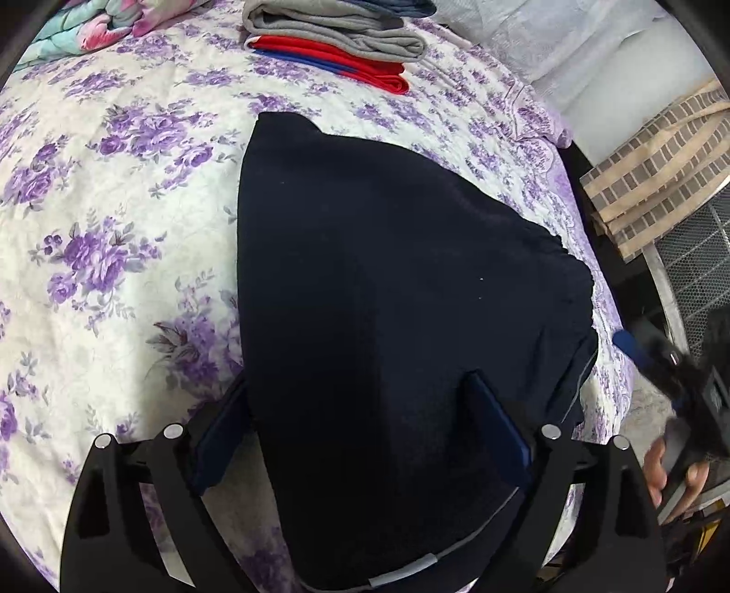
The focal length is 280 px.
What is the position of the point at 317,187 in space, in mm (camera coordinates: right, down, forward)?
(-21, -54, 126)

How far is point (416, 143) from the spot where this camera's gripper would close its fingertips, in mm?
235

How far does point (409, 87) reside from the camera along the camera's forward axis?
0.316 metres

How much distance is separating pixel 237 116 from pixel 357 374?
18.3cm

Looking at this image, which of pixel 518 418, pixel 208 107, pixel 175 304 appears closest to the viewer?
pixel 518 418

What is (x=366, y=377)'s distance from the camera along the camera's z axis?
103mm

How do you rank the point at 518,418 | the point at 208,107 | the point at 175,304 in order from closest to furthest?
1. the point at 518,418
2. the point at 175,304
3. the point at 208,107

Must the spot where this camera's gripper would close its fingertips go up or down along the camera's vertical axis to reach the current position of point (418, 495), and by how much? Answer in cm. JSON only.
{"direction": "down", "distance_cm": 4.6}

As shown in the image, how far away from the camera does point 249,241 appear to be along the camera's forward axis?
11.1 cm

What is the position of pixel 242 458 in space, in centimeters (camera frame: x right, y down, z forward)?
(-4.5, 6.0, 8.8)

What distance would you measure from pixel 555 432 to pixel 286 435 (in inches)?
3.53

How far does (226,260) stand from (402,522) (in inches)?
5.33

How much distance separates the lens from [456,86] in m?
0.456

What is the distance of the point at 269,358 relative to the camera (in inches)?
3.81

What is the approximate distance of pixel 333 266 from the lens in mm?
114

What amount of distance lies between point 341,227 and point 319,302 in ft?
0.118

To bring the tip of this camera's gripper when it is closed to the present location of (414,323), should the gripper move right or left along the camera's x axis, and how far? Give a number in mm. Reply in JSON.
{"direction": "right", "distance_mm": 22}

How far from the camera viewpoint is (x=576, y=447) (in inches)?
2.20

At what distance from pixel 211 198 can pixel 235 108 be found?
93 millimetres

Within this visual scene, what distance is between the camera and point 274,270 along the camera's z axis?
109 millimetres

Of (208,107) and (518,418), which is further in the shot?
(208,107)

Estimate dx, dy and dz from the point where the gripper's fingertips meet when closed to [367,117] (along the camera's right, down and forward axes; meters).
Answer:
(0.005, -0.212, 0.101)

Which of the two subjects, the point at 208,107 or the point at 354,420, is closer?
the point at 354,420

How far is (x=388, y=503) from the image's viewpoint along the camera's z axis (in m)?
0.090

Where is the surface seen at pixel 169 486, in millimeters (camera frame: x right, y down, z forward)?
(-46, 45, 44)

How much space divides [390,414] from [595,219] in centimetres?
90.9
